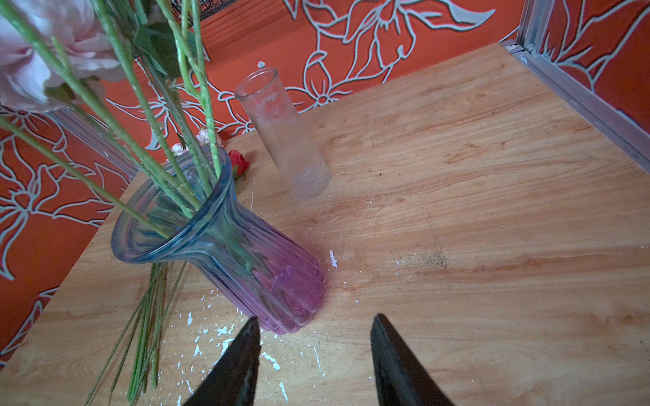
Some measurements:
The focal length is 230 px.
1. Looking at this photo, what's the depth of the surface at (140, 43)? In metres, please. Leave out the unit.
0.148
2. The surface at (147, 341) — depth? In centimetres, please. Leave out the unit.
37.5
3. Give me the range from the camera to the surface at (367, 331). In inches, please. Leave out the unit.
10.6
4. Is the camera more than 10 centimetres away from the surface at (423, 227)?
Yes.
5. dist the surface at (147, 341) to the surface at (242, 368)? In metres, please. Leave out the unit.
0.433
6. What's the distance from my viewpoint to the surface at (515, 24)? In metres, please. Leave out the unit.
0.481
